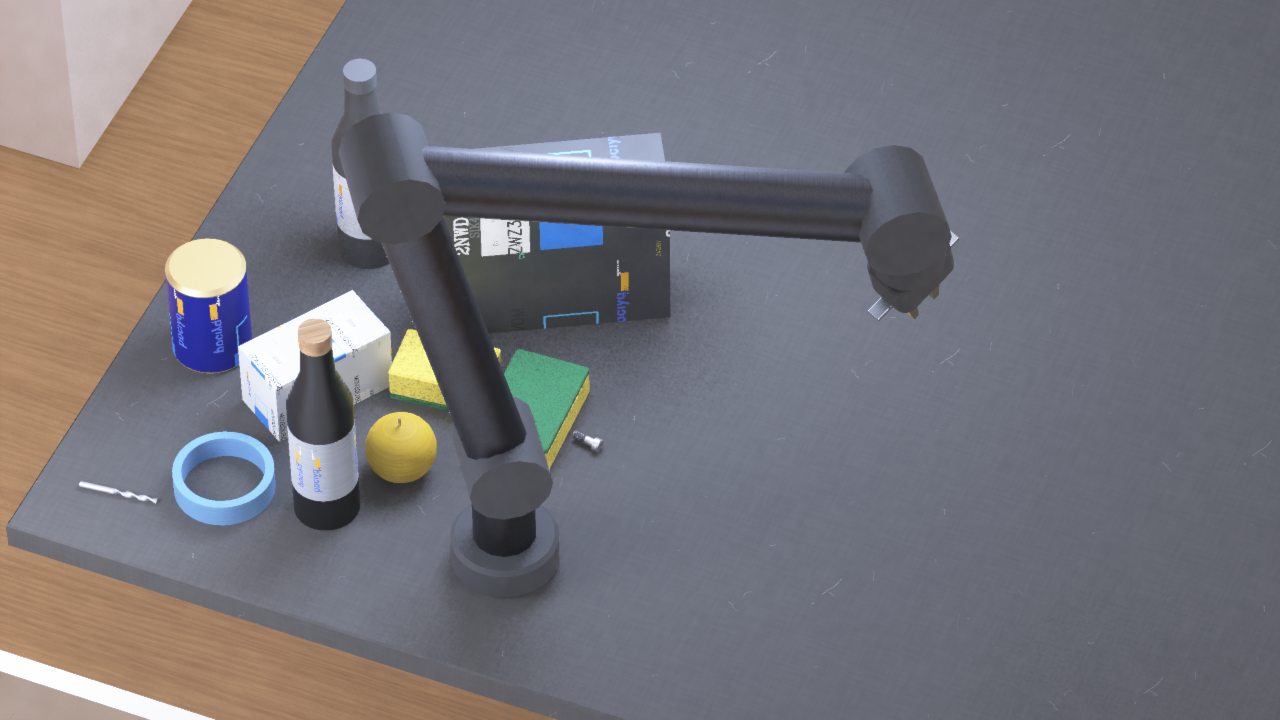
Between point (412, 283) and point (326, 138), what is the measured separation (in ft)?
2.32

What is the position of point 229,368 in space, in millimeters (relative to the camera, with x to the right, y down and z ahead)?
(-378, 8, 5368)

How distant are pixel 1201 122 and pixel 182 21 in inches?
61.91

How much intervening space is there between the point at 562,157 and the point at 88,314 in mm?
1676

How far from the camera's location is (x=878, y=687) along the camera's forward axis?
5.11 m

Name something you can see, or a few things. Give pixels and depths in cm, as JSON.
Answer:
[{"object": "box", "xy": [280, 359], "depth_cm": 528.3}, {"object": "can", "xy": [208, 304], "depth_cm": 529.9}]

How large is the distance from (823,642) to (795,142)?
624mm

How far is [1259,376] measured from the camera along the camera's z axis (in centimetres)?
535.9

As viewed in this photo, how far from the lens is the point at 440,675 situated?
5147 mm

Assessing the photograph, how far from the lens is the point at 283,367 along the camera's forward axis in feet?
17.31

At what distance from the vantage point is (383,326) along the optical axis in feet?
17.42

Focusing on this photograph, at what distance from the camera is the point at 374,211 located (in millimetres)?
4799

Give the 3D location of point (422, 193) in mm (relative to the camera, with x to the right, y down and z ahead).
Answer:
(-179, -137, 4797)

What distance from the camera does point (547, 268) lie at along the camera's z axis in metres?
5.35

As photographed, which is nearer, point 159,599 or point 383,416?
point 383,416

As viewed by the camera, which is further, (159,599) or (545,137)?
(159,599)

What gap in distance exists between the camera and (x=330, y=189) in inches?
217.79

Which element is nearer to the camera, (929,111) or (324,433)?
(324,433)
